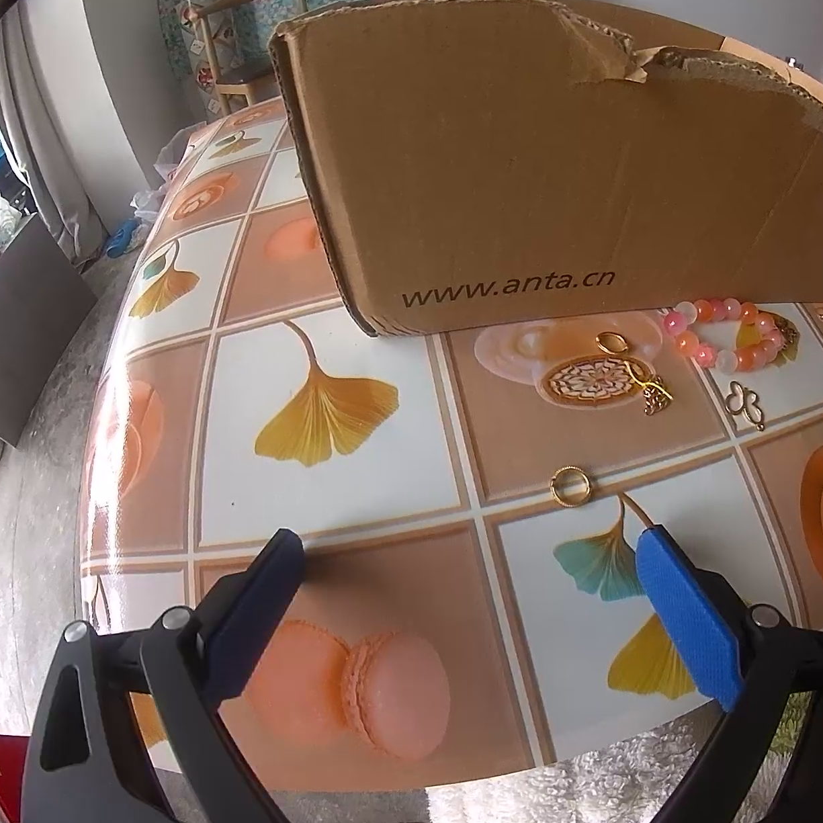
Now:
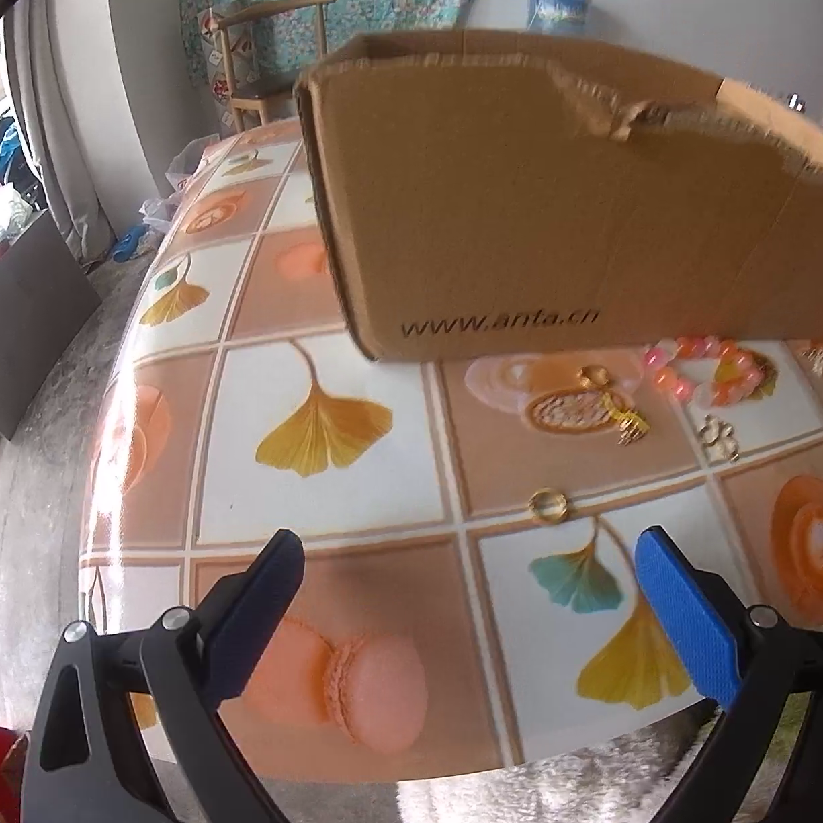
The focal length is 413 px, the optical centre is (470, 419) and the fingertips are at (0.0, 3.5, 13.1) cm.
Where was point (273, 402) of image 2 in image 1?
[269, 389]
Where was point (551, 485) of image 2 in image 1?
[573, 462]
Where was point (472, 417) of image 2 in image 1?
[484, 391]
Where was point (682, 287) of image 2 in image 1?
[702, 247]
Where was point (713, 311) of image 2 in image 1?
[731, 273]
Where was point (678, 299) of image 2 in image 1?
[696, 261]
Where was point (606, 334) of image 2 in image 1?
[622, 298]
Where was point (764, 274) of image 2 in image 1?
[784, 234]
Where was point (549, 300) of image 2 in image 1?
[561, 263]
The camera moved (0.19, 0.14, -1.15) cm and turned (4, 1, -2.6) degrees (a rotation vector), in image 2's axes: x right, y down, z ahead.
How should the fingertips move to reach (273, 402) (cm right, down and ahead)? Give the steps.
In image 1: (269, 389)
Lens distortion: large, but it has little effect on this depth
Without the rotation = (269, 389) rotated by (-4, -1, 2.6) degrees = (262, 408)
Shift in x = 262 - 273 = -11 px
Pixels from centre = 262 - 470 = -208 px
Depth = (focal length · move right - pixels from centre · move ahead) / shift = (413 · 0.19 - (-208) · (-1.15)) / (-11) = (78.47 - 239.2) / (-11) = -160.73 / (-11) = 14.6 cm
Right of the camera ≈ -7.6 cm
Down from the camera ≈ -0.6 cm
From the fingertips = (right, down, depth) - fingertips = (-7.6, -0.6, 14.6) - (0.0, 3.5, 13.1) = (-7.6, -4.1, 1.5) cm
Would closing now pinch that exact spot? no
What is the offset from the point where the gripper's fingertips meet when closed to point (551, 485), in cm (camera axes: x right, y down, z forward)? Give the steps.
In image 1: (573, 462)
Lens distortion: small
Without the rotation = (573, 462) rotated by (-4, -1, 2.6) degrees = (564, 496)
Shift in x = 564 - 551 = 13 px
Pixels from centre = 564 - 470 = 94 px
Depth = (focal length · move right - pixels from centre · move ahead) / shift = (413 · 0.19 - 94 · (-1.15)) / 13 = (78.47 - (-108.1)) / 13 = 186.57 / 13 = 14.4 cm
Right of the camera ≈ 2.9 cm
Down from the camera ≈ 2.4 cm
From the fingertips = (right, down, depth) - fingertips = (2.9, 2.4, 14.4) - (0.0, 3.5, 13.1) = (2.9, -1.1, 1.3) cm
Would closing now pinch that exact spot? maybe
